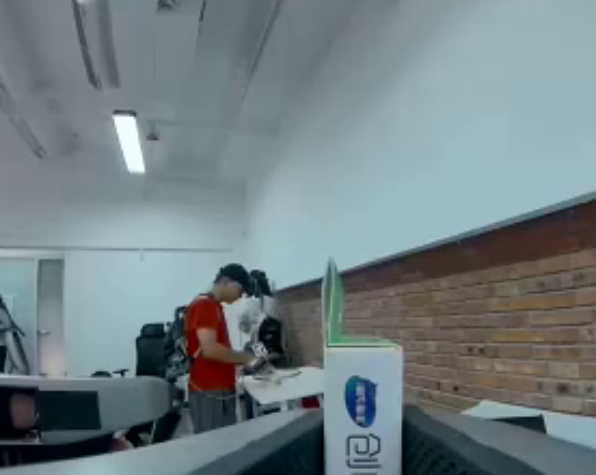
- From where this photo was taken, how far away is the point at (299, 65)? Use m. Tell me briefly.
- From where the picture was taken, the point at (299, 65) is about 2.449 m away.
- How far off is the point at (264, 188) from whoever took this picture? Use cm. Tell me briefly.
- From the lens, the point at (264, 188) is about 367.9 cm away.
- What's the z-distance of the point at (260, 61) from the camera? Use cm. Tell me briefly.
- The depth of the point at (260, 61) is 241.0 cm.
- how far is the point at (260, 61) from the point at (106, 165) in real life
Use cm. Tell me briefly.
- A string stretched from the point at (106, 165) to the point at (260, 61) would measure 284.1 cm.
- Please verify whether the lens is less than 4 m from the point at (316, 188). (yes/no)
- yes
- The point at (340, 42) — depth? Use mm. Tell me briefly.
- The point at (340, 42) has a depth from the camera of 2033 mm.
